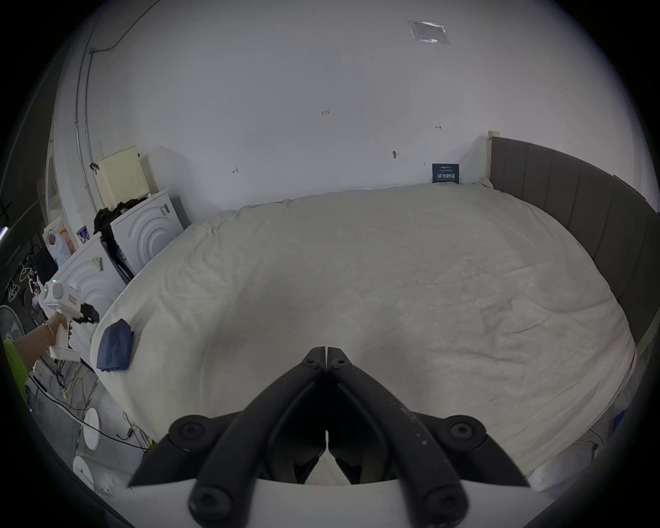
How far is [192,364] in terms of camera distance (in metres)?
0.298

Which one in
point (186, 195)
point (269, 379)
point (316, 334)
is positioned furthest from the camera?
point (186, 195)

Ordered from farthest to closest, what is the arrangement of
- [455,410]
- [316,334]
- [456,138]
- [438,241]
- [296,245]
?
[456,138], [296,245], [438,241], [316,334], [455,410]

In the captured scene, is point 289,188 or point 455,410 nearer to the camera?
point 455,410

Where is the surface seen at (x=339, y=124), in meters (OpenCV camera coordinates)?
(0.051, -0.756, 0.883)

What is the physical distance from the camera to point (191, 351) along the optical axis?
0.325 metres

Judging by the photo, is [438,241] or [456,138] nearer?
[438,241]

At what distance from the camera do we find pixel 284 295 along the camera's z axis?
0.426 m

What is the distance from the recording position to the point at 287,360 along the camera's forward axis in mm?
297

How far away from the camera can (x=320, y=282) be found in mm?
441

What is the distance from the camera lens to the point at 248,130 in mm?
931

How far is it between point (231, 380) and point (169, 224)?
4.655ft

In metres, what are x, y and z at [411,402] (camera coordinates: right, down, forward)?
(0.112, 0.190, 0.211)

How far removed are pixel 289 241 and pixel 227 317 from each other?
1.065 ft

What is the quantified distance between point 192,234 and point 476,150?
5.714ft

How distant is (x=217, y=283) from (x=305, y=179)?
834 millimetres

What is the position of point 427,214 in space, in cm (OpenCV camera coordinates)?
(34.4, -17.6, 62.0)

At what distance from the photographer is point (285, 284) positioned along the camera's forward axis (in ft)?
1.492

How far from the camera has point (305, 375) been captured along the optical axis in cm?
7.8

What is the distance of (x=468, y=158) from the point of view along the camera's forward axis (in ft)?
2.814

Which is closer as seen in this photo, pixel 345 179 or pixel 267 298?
pixel 267 298

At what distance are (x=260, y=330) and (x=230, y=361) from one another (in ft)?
0.280

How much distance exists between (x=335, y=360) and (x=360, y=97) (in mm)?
1165
